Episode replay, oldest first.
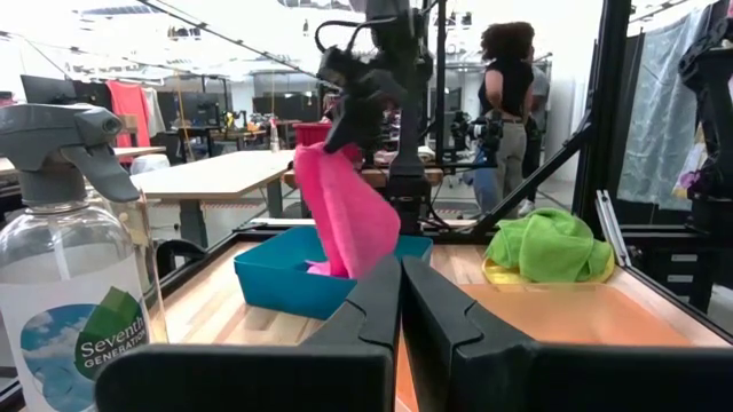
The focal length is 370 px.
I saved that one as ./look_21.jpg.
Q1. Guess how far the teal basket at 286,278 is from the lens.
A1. 47.2 centimetres.

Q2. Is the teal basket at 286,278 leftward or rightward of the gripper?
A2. Left.

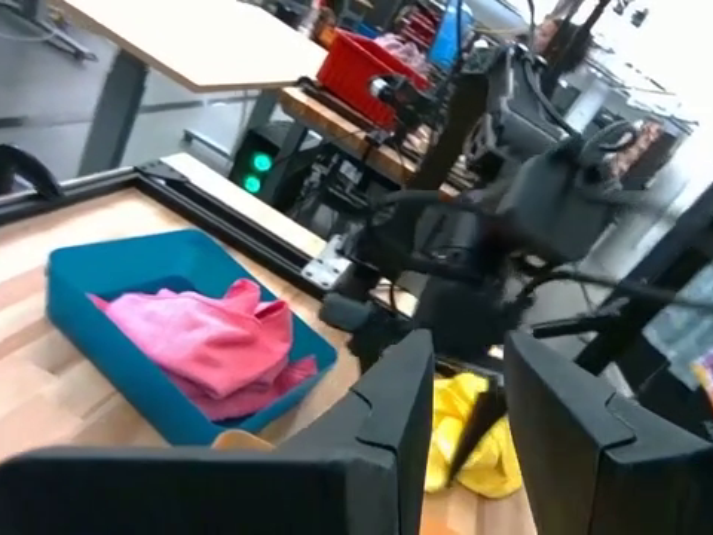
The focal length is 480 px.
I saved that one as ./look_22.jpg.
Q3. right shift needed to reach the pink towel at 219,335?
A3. No.

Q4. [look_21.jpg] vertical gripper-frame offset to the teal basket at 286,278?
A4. 18.9 centimetres down.

